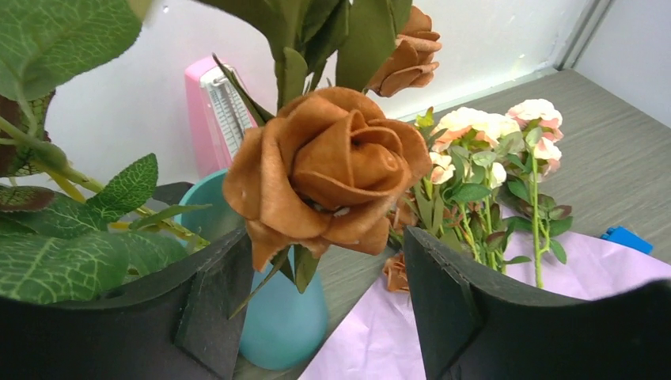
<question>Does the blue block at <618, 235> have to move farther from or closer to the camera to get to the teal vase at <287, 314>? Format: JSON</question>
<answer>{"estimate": "closer"}</answer>
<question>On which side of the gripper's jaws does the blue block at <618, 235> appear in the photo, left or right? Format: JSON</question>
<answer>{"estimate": "right"}</answer>
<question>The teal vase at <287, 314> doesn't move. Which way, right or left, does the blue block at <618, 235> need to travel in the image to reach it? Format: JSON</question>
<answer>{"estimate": "left"}</answer>
